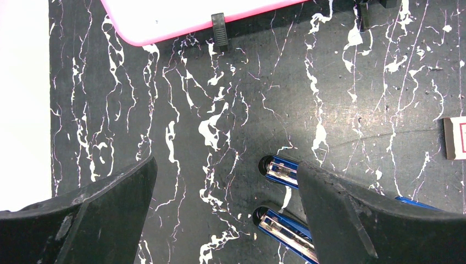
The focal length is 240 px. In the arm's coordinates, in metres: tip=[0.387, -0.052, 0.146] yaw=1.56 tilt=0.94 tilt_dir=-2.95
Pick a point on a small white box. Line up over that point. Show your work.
Small white box: at (453, 123)
Where the gripper would land: (255, 153)
Gap right in the picture ~ 0.183 m
Gap up in the picture ~ 0.031 m
Picture right, in the arm's axes = (cos(yaw), sin(yaw)) = (cos(1.56), sin(1.56)) = (0.011, 1.000)
Picture up, in the arm's axes = (-sin(yaw), cos(yaw)) = (-1.000, 0.011)
Move = gap right * picture right + gap up * picture up = 0.183 * (0.011, 1.000) + 0.031 * (-1.000, 0.011) = (-0.029, 0.183) m
Target = tip + move = (0.387, -0.052) + (-0.029, 0.183) = (0.358, 0.131) m
Distance to move = sqrt((-0.029)**2 + 0.183**2) = 0.185 m
Lined up before moving (within 0.02 m)? 0.185 >= 0.02, so no
